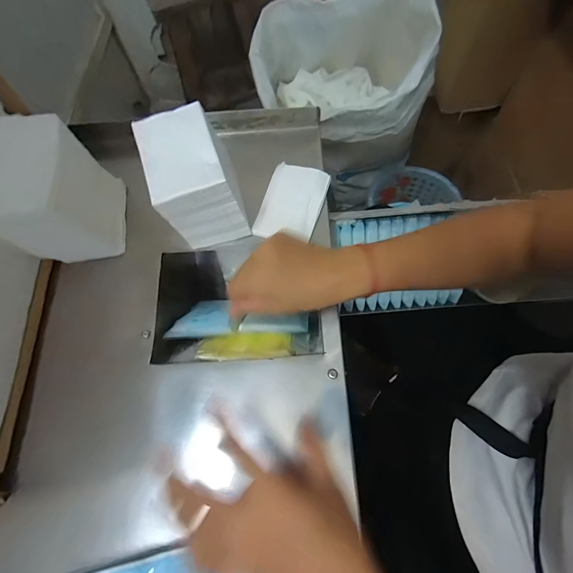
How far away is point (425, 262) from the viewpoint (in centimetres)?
29.3

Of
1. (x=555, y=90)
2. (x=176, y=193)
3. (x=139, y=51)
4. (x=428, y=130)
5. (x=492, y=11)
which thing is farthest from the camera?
(x=139, y=51)

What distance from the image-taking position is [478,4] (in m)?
0.790

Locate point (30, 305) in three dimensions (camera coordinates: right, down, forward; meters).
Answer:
(-0.272, 0.021, 0.350)

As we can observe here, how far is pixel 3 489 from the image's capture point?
0.295m

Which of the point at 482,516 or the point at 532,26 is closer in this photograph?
the point at 482,516

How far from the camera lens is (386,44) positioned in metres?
0.748

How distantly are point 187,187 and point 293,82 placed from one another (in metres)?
0.763

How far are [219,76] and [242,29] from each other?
1.353ft

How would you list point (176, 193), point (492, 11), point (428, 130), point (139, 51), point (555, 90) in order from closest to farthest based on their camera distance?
point (176, 193) < point (492, 11) < point (555, 90) < point (428, 130) < point (139, 51)

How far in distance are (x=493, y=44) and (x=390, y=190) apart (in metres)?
0.457

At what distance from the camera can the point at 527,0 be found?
0.767 metres

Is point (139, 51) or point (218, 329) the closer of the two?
point (218, 329)

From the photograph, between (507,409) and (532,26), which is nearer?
(507,409)

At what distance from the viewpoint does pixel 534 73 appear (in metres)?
0.965

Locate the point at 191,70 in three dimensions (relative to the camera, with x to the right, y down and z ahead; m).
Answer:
(-0.331, -0.760, 1.168)

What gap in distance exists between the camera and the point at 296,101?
85.0 centimetres

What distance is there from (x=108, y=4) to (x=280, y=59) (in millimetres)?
808

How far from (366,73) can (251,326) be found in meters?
0.816

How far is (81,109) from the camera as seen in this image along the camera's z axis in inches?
54.43

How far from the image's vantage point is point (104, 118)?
1.445 m

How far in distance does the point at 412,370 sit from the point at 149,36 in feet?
5.000

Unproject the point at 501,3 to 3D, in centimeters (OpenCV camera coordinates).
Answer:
(51.9, -68.1, 78.0)
